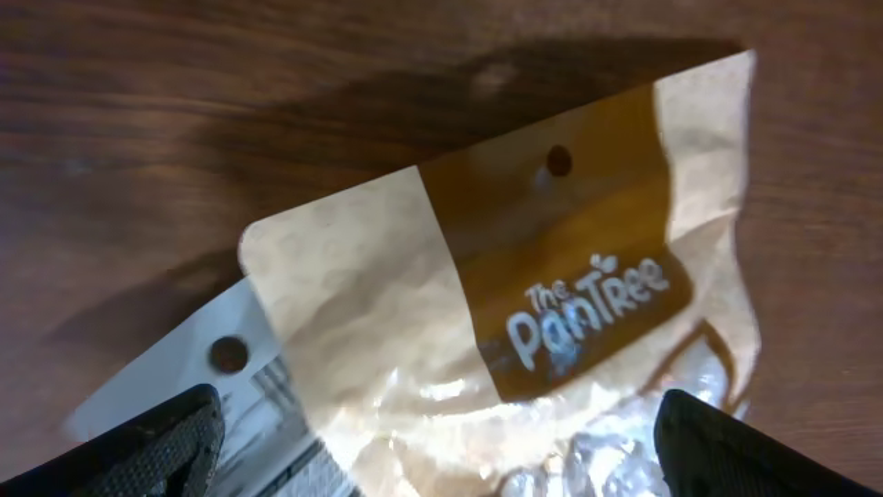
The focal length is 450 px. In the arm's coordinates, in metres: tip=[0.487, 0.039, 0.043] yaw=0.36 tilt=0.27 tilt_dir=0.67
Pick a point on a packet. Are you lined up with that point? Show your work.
Packet: at (491, 289)
Going straight down, the gripper lands at: (421, 370)
Offset right in the image ≈ 0.020 m
Offset up in the image ≈ 0.016 m
Image right, in the arm's axes = (cos(yaw), sin(yaw)) = (cos(0.36), sin(0.36)) = (0.936, 0.352)
Image up, in the arm's axes = (-sin(yaw), cos(yaw)) = (-0.352, 0.936)
Move = offset right · image right + offset up · image up = 0.020 · (0.936, 0.352) + 0.016 · (-0.352, 0.936) = (0.013, 0.022) m
Target = tip + move = (0.487, 0.039) + (0.013, 0.022) = (0.500, 0.061) m
Distance to move = √(0.013² + 0.022²) = 0.026 m
Lined up (within 0.02 m)? 0.026 ≥ 0.02, so no
